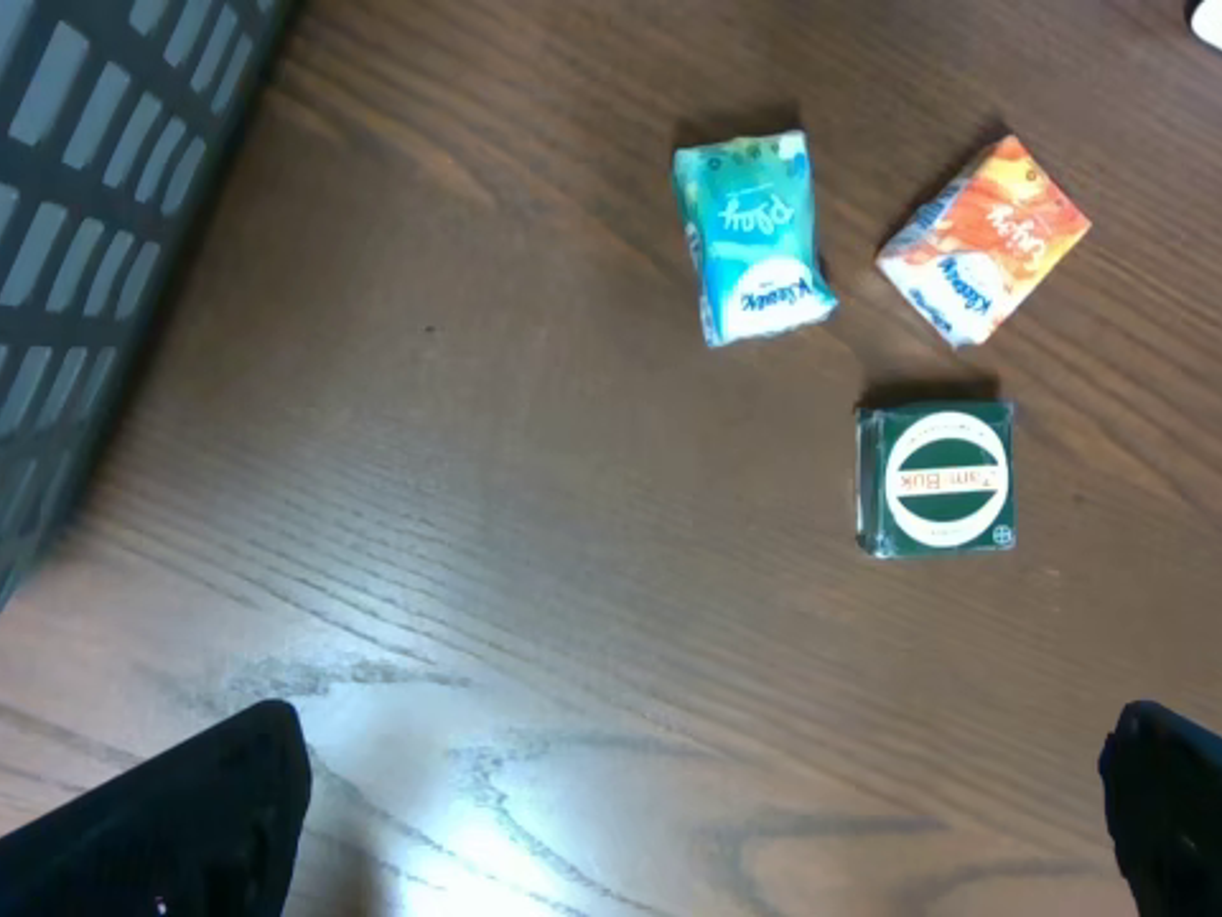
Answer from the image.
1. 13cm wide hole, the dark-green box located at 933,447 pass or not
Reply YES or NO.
YES
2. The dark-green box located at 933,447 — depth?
Close to 34cm.
